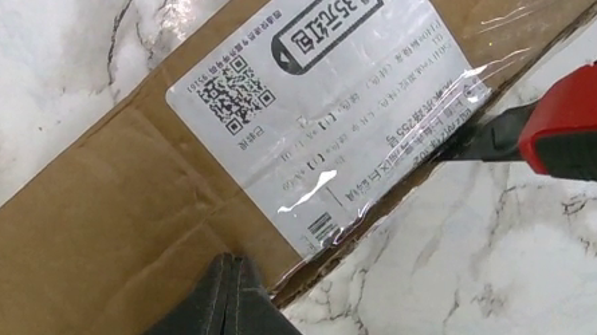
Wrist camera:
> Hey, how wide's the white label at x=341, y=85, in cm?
Roughly 7.5 centimeters
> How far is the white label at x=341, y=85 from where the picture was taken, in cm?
Roughly 14.7 centimeters
